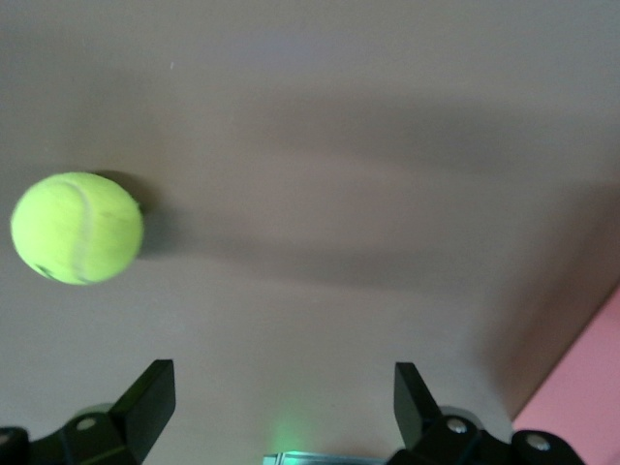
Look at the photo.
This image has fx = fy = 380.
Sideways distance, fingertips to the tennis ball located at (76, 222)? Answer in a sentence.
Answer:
To line the gripper up with the tennis ball located at (76, 222), it needs to move 4.7 inches to the left.
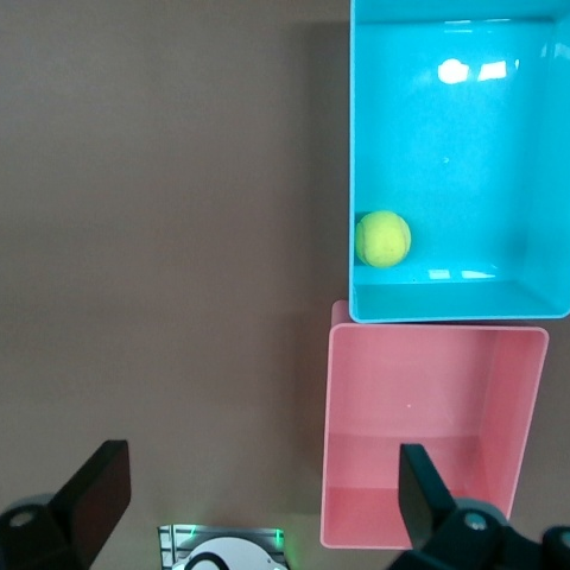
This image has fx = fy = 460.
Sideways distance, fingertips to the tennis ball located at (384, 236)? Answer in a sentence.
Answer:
To line the gripper up with the tennis ball located at (384, 236), it needs to move 4.3 inches to the right.
